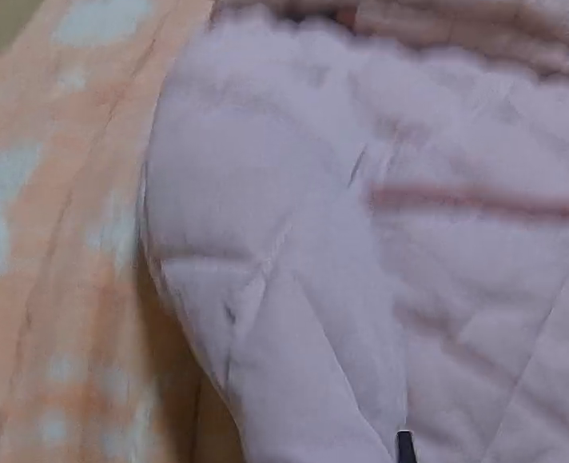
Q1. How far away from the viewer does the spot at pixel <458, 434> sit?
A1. 11.9 cm

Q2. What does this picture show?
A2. It shows a close, slightly blurry view of a pale pinkish-lilac quilted item, which looks like a jacket, lying on an orange cloth with pale patches.

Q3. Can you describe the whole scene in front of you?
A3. A pale pinkish-lilac quilted item, probably a jacket, fills most of my view, with creases and stitched seams across it and a scalloped edge near the top. Beneath it on the left is an orange fabric with pale bluish-white patches. A small dark tip pokes in at the bottom edge, probably part of my gripper.

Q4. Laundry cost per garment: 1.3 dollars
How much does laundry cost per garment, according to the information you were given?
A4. Laundry costs 1.3 dollars per garment.

